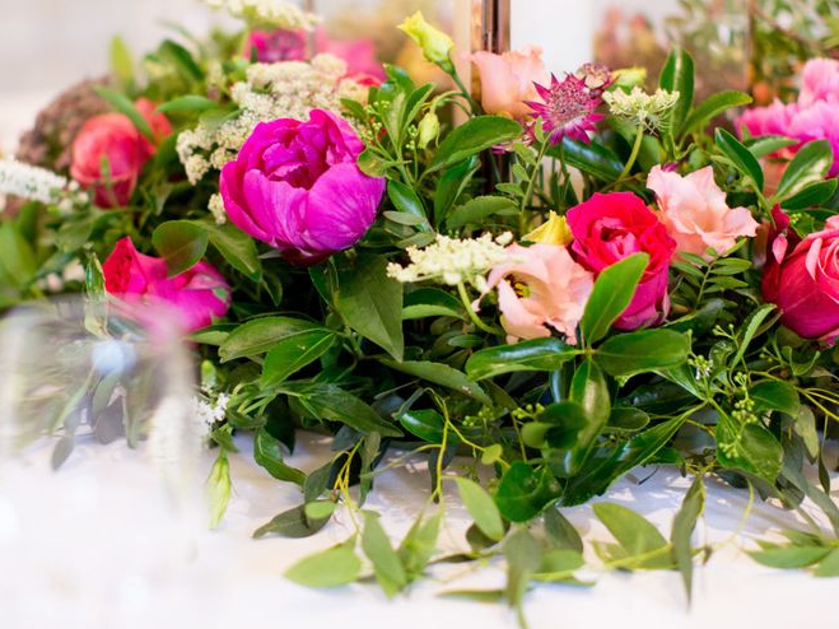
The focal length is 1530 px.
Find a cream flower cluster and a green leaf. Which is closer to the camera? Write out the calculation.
Cream flower cluster: at (265, 106), depth ≈ 72.8 cm
Green leaf: at (686, 532), depth ≈ 59.1 cm
Compare the depths: 59.1 < 72.8
Closer: green leaf
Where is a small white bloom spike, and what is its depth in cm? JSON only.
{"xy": [1, 177], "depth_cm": 79.1}
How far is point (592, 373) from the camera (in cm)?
61.4
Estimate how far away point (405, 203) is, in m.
0.66
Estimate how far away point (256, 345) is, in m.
0.67
